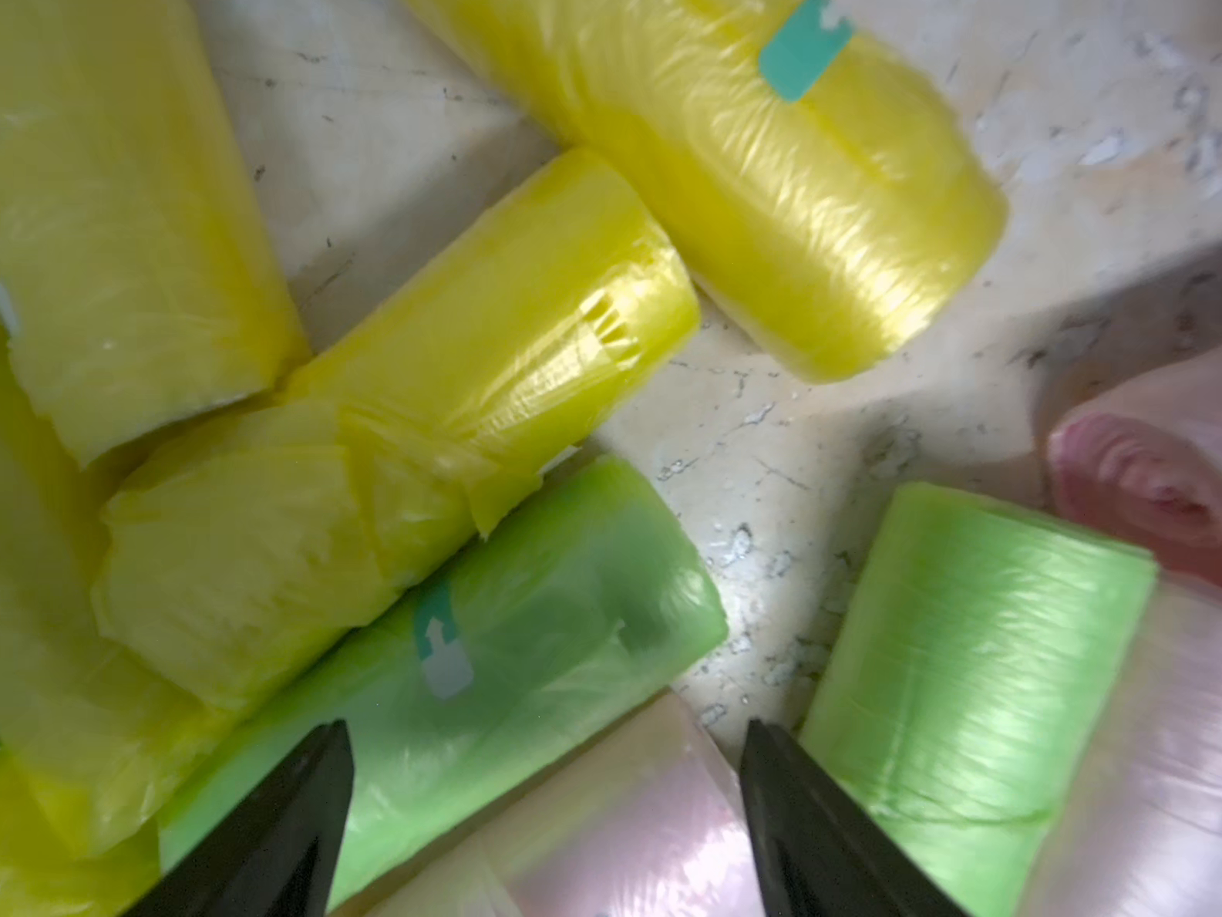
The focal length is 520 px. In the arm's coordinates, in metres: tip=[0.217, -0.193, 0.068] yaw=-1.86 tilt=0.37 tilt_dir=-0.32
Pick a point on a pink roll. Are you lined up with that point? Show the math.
Pink roll: pixel (629, 837)
Going straight down, the gripper lands at: (555, 714)
Error right in the image ~ 0.017 m
Error up in the image ~ -0.033 m
Image right, in the arm's axes = (cos(yaw), sin(yaw)) = (cos(-1.86), sin(-1.86)) = (-0.285, -0.958)
Image up, in the arm's axes = (-sin(yaw), cos(yaw)) = (0.958, -0.285)
Move = error right * image right + error up * image up = 0.017 * (-0.285, -0.958) + (-0.033) * (0.958, -0.285) = (-0.036, -0.007) m
Goal = tip + move = (0.217, -0.193) + (-0.036, -0.007) = (0.181, -0.200) m
Distance to move = sqrt((-0.036)**2 + (-0.007)**2) = 0.037 m
Lined up (within 0.02 m)? 0.037 >= 0.02, so no
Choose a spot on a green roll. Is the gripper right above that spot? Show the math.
Green roll: pixel (999, 603)
Going straight down, the gripper lands at: (555, 714)
Error right in the image ~ 0.091 m
Error up in the image ~ 0.021 m
Image right, in the arm's axes = (cos(yaw), sin(yaw)) = (cos(-1.86), sin(-1.86)) = (-0.285, -0.958)
Image up, in the arm's axes = (-sin(yaw), cos(yaw)) = (0.958, -0.285)
Move = error right * image right + error up * image up = 0.091 * (-0.285, -0.958) + 0.021 * (0.958, -0.285) = (-0.006, -0.093) m
Goal = tip + move = (0.217, -0.193) + (-0.006, -0.093) = (0.211, -0.286) m
Distance to move = sqrt((-0.006)**2 + (-0.093)**2) = 0.093 m
Lined up (within 0.02 m)? 0.093 >= 0.02, so no
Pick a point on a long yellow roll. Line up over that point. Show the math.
Long yellow roll: pixel (305, 507)
Going straight down, the gripper lands at: (555, 714)
Error right in the image ~ -0.047 m
Error up in the image ~ 0.041 m
Image right, in the arm's axes = (cos(yaw), sin(yaw)) = (cos(-1.86), sin(-1.86)) = (-0.285, -0.958)
Image up, in the arm's axes = (-sin(yaw), cos(yaw)) = (0.958, -0.285)
Move = error right * image right + error up * image up = -0.047 * (-0.285, -0.958) + 0.041 * (0.958, -0.285) = (0.053, 0.033) m
Goal = tip + move = (0.217, -0.193) + (0.053, 0.033) = (0.270, -0.160) m
Distance to move = sqrt(0.053**2 + 0.033**2) = 0.062 m
Lined up before moving (within 0.02 m)? 0.062 >= 0.02, so no
